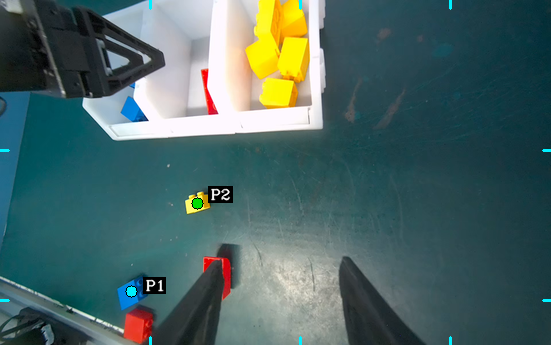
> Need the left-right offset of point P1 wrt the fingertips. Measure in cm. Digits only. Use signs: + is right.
-22.7
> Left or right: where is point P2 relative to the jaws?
left
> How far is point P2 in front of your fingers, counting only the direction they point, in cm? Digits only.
17.1
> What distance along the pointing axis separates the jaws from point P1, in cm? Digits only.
12.7
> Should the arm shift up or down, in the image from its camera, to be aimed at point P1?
down
